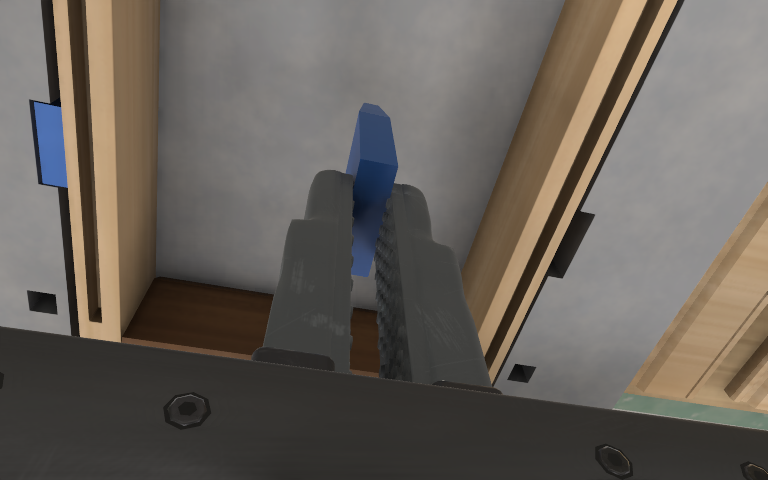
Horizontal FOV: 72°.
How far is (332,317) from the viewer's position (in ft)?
0.307

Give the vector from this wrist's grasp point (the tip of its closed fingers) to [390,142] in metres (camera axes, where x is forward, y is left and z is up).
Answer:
(-0.002, -0.008, 0.018)

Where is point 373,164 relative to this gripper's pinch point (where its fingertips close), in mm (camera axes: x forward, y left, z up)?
(-16, -3, 10)

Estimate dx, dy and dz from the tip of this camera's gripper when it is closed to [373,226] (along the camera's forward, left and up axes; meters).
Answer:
(-0.006, -0.003, -0.005)

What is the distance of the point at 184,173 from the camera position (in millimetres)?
285

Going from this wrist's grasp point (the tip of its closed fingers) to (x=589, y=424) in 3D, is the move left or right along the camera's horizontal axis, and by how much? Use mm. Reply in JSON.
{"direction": "right", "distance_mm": 32}

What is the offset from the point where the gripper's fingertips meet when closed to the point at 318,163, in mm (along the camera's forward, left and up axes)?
(133, 29, 32)

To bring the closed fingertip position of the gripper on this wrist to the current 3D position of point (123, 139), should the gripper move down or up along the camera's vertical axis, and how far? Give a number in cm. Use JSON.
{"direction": "up", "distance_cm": 3.3}

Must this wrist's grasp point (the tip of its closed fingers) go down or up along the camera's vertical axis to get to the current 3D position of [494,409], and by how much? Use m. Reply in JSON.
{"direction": "down", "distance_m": 0.031}

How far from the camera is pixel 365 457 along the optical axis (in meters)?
0.057

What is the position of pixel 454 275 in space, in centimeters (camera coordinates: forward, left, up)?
(11.4, -1.5, -0.8)

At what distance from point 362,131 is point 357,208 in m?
0.024

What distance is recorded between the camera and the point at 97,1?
189 millimetres

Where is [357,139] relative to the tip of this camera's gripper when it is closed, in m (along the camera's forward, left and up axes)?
(0.002, 0.002, 0.020)

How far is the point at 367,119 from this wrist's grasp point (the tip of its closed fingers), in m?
0.029

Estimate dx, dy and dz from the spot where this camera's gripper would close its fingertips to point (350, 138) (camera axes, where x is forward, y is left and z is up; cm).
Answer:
(12.6, 1.2, 4.4)

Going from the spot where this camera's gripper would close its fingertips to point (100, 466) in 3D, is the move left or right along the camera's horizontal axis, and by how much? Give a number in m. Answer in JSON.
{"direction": "left", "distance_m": 0.021}

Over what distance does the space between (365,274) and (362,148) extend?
0.121 ft

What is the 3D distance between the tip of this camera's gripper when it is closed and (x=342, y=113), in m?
0.132
